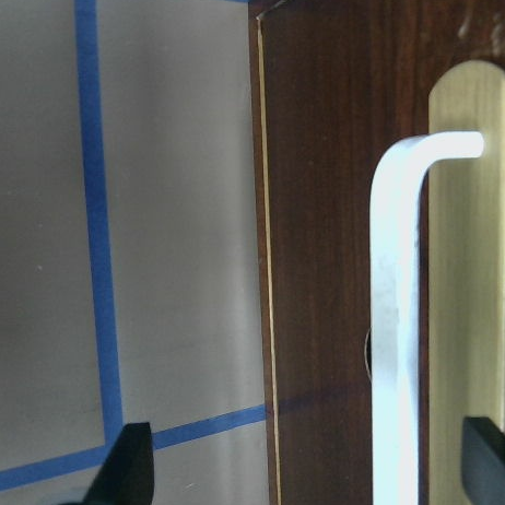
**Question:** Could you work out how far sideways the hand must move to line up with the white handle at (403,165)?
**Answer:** Roughly 0.026 m to the right.

